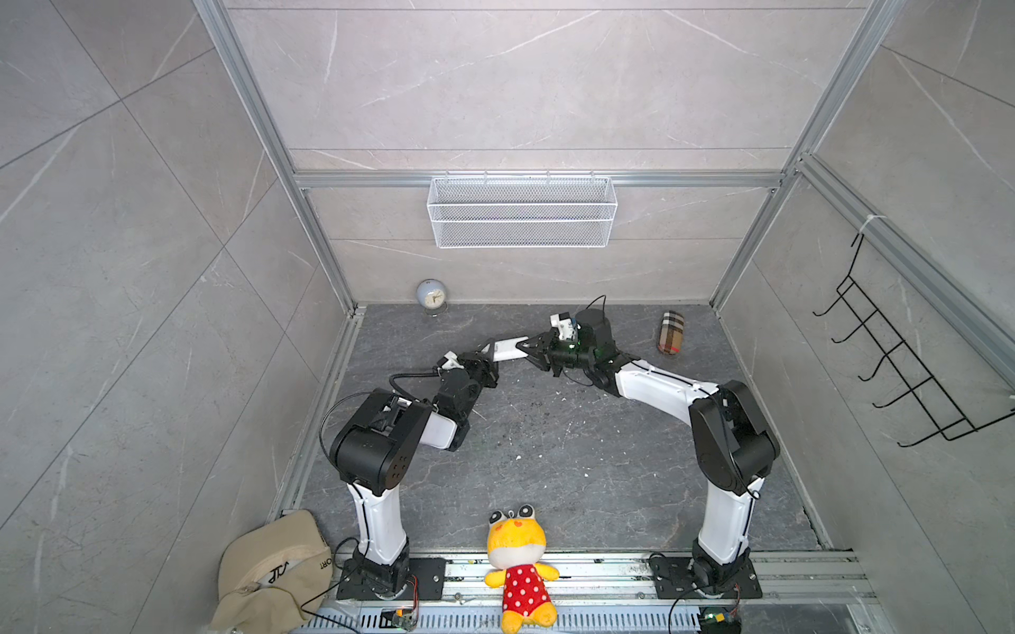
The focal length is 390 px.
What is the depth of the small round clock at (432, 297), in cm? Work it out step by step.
Opposite edges: (424, 280), (441, 314)
Physical size ≈ 11.8 cm
Size in pixels = √((441 - 424)² + (314 - 280)²) = 38 px
Depth = focal length × physical size / size in pixels = 390 × 11.8 / 38 = 121.1 cm
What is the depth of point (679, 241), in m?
1.092
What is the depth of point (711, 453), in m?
0.521
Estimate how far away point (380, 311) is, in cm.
122.0
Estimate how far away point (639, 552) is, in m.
0.797
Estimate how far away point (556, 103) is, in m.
0.813
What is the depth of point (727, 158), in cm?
91.7
